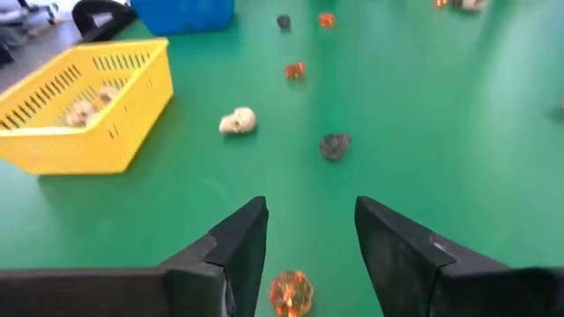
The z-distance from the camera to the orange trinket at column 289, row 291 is 164 mm.
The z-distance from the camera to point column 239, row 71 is 366 mm.
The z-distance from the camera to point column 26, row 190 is 246 mm.
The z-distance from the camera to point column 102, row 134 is 211 mm.
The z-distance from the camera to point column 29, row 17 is 3047 mm.
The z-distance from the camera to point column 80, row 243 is 201 mm.
